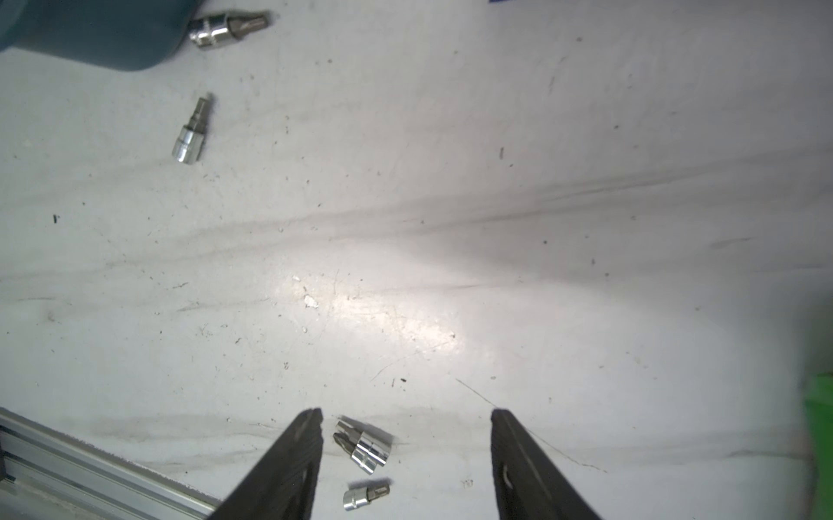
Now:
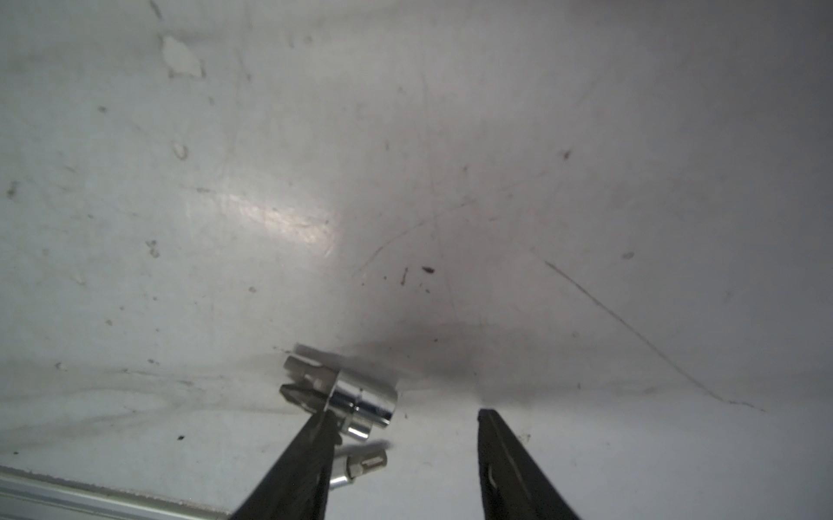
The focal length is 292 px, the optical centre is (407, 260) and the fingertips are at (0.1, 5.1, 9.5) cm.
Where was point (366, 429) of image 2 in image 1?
[373, 466]
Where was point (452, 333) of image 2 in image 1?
[418, 412]
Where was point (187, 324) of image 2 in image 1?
[293, 401]
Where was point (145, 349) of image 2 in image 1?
[271, 413]
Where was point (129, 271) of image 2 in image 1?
[273, 375]
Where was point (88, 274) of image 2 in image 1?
[255, 375]
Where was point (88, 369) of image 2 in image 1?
[241, 422]
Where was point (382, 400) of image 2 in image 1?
[382, 449]
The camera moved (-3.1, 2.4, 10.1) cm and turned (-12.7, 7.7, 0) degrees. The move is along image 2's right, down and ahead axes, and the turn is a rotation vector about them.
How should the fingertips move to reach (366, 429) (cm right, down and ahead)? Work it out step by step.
In image 1: (373, 466)
Lens distortion: small, but non-square pixels can throw off triangulation
Depth by eye ≈ 9.9 cm
Right of the camera ≈ -1.4 cm
Down from the camera ≈ 5.4 cm
From the fingertips = (right, down, depth) - fingertips = (-1.4, 5.4, 9.9) - (0.1, 5.1, 9.5) = (-1.5, 0.3, 0.4) cm
Would closing now pinch that exact spot? yes
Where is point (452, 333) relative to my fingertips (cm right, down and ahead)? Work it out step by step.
In image 1: (418, 412)
Lens distortion: small
Corrected for the turn = (418, 412) rotated by (12.7, -7.7, 0) degrees = (379, 337)
Parallax in x = 379 - 452 = -73 px
Pixels from centre = 379 - 407 = -28 px
Depth = (focal length * move right - pixels from centre * move ahead) / parallax = (292 * (-3.1) - (-28) * 10.1) / (-73) = (-905.2 - (-282.8)) / (-73) = -622.4 / (-73) = 8.5 cm
Right of the camera = (x - centre x) * depth / focal length = (452 - 407) * 8.5 / 292 = 1.3 cm
Down from the camera = (y - centre y) * depth / focal length = (333 - 260) * 8.5 / 292 = 2.1 cm
From the fingertips = (right, down, depth) - fingertips = (1.3, 2.1, 8.5) - (0.1, 5.1, 9.5) = (1.2, -3.0, -1.0) cm
Would closing now pinch that exact spot? no
